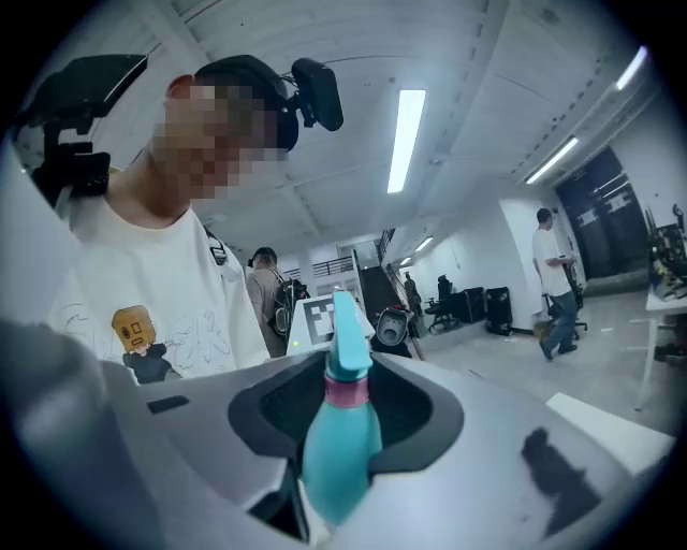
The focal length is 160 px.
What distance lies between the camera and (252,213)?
230.5 centimetres

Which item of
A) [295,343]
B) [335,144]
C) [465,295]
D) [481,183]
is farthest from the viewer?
[465,295]

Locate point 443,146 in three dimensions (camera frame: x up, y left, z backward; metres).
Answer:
(1.631, -1.206, -1.519)

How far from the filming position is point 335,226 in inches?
131.73

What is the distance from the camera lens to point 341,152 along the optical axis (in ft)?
5.355

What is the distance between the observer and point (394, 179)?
1.642 m

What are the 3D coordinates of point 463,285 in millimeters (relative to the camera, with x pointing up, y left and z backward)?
(-208, -3036, -3723)

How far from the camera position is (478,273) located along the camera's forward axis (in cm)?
311.5

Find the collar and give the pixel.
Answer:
(347,390)

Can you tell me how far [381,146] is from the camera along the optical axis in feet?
5.304

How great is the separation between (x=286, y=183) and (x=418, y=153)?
1796 millimetres

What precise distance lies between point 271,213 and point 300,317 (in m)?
2.791

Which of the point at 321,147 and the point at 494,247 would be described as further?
the point at 494,247

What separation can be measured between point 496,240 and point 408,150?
2615mm

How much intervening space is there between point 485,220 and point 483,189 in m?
0.622

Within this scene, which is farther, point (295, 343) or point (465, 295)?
point (465, 295)

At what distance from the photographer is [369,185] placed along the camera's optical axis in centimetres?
230.9

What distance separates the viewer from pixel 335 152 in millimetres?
1620
